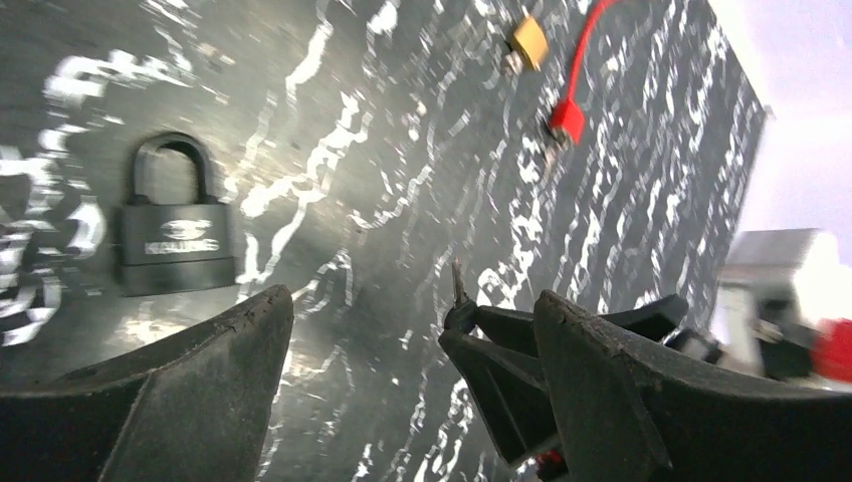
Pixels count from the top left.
[request] Using only one horizontal arrow key, which one, left or right, walks a crosshair from the small brass padlock located at 527,42 onto the black padlock located at 176,248?
[reply] left
[request] Suppose the frame were flipped horizontally; would the small brass padlock located at 527,42 then be leftward of the black padlock located at 176,248?
[reply] yes
[request] Working up from the photo's lower edge, would the small brass padlock located at 527,42 be met later than the black padlock located at 176,248?
[reply] yes
